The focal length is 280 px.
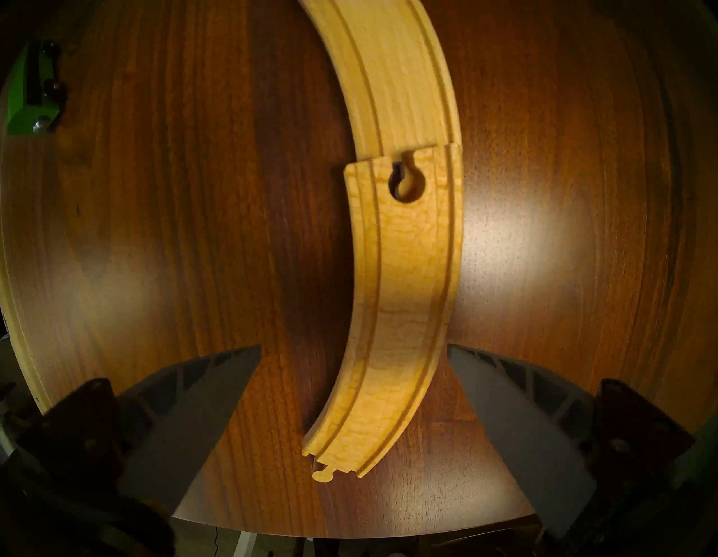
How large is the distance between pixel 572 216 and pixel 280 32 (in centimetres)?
15.1

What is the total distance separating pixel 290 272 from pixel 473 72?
11.6cm

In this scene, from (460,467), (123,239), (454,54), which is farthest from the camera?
(460,467)

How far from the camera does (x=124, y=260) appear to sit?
125mm

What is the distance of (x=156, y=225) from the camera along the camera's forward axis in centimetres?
12.0

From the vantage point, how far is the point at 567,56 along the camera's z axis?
0.09 metres

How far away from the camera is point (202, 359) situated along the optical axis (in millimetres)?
84

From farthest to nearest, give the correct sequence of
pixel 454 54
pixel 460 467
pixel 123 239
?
pixel 460 467 > pixel 123 239 > pixel 454 54

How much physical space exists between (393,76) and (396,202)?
0.05 meters

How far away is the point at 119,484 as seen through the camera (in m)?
0.04

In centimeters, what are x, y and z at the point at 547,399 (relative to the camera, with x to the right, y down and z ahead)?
(5.2, 3.3, 6.6)

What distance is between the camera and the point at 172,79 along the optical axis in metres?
0.10

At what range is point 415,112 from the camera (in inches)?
3.74

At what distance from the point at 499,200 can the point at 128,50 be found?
19.1 centimetres

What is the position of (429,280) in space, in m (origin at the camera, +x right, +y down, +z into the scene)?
(0.029, 0.002, 0.106)

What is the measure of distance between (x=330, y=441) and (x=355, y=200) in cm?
11.9

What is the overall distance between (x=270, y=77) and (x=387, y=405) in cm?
15.3

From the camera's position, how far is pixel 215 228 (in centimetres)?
12.0

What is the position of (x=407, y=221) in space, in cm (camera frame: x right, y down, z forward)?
(1.9, -2.0, 9.7)

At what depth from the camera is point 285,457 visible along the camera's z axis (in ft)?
0.51

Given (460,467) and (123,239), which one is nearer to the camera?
(123,239)
